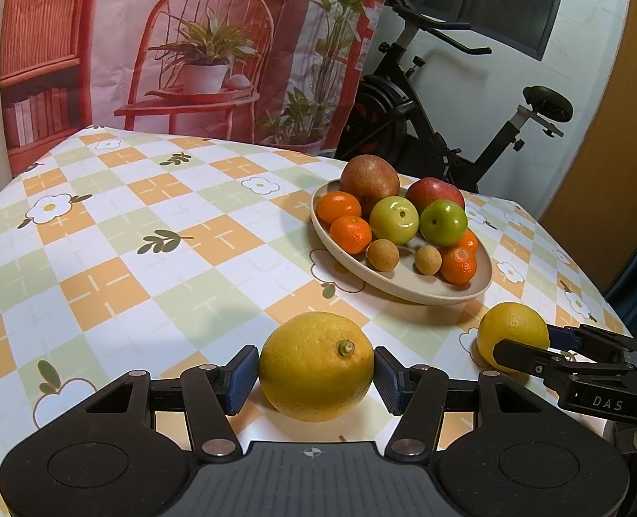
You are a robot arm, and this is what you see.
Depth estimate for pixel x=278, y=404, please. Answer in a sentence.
The estimated depth of pixel x=278, y=404 from the camera is 13.3 centimetres.
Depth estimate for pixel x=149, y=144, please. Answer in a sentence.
The estimated depth of pixel x=149, y=144 from the camera is 39.0 centimetres.
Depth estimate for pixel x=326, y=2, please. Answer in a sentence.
The estimated depth of pixel x=326, y=2 from the camera is 81.5 centimetres.
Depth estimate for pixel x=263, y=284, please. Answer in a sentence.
The estimated depth of pixel x=263, y=284 from the camera is 23.7 centimetres.
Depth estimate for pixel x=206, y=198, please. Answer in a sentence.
The estimated depth of pixel x=206, y=198 from the camera is 30.8 centimetres.
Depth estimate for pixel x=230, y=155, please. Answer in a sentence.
The estimated depth of pixel x=230, y=155 from the camera is 40.6 centimetres.
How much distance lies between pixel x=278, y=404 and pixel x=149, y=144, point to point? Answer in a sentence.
Between pixel x=278, y=404 and pixel x=149, y=144, the distance is 40.7 centimetres.
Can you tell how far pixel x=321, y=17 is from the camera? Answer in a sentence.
Along the camera's viewing axis, pixel x=321, y=17 is 84.9 centimetres out.
